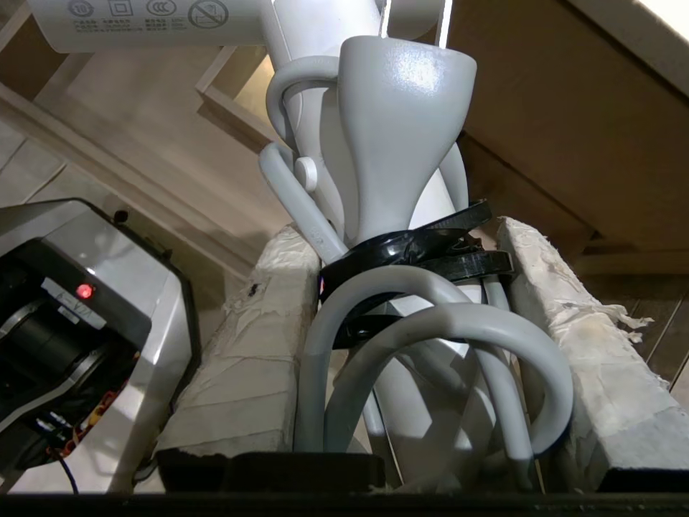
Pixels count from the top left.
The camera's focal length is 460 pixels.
Input: In the actual world, the point at [181, 72] is how far from the point at [123, 346]?
A. 91.9 cm
B. 49.4 cm
C. 14.3 cm
D. 26.5 cm
Output: B
Input: How far does the point at [58, 174] lie from the point of view of this shot?
A. 104.3 cm
B. 227.3 cm
C. 495.4 cm
Output: A
Input: Could you figure out which of the point at [15, 164] and the point at [181, 72] is farther away?
A. the point at [15, 164]
B. the point at [181, 72]
Output: A
Input: From where this photo was taken, how far away is the point at [565, 237]?
A. 672.0 cm
B. 80.2 cm
C. 162.9 cm
D. 330.8 cm
Output: B
Input: what is distance of the point at [105, 275] to the camera
A. 81.8 cm
B. 51.9 cm
Output: A
Input: Estimate the distance between the camera and the point at [54, 67].
A. 79.9 cm
B. 133.1 cm
C. 48.0 cm
Output: A
Input: Estimate depth: the point at [123, 346].
A. 166.5 cm
B. 84.2 cm
Output: B
